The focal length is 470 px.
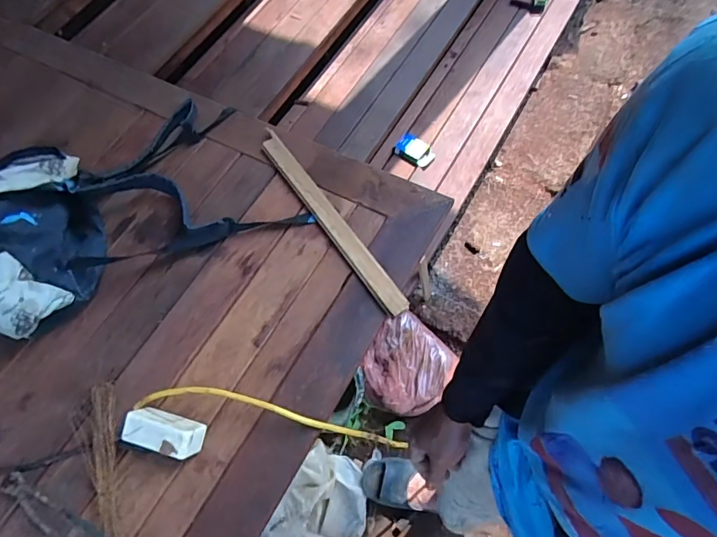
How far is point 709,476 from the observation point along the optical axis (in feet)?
0.739

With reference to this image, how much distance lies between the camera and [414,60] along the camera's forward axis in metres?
1.493

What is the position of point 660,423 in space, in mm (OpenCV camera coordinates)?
(151, 77, 240)

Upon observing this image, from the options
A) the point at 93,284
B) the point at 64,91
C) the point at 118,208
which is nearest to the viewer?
the point at 93,284

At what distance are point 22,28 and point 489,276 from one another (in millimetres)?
1351

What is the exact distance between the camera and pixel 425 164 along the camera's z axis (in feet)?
4.547

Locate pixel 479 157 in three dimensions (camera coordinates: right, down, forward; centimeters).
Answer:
(35.3, -32.5, 137.1)

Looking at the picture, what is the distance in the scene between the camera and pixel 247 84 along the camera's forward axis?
1.351m

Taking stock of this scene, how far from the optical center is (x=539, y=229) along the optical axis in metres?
0.396

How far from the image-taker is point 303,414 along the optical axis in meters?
0.713

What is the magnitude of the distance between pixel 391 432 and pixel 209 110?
867 millimetres

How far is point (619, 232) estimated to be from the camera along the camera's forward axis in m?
0.255

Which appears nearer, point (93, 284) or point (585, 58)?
point (93, 284)

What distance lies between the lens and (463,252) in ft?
4.682

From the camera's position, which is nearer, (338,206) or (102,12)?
(338,206)

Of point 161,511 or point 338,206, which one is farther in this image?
point 338,206

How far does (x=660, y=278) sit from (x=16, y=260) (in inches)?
33.64

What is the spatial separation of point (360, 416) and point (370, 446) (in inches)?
3.23

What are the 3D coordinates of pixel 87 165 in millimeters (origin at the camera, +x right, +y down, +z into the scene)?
(-559, -213, 965)

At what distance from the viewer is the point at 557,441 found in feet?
1.211

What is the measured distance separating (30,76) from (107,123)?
9.57 inches

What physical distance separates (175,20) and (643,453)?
5.122 feet

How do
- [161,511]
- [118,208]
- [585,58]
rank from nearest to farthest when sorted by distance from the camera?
[161,511] → [118,208] → [585,58]
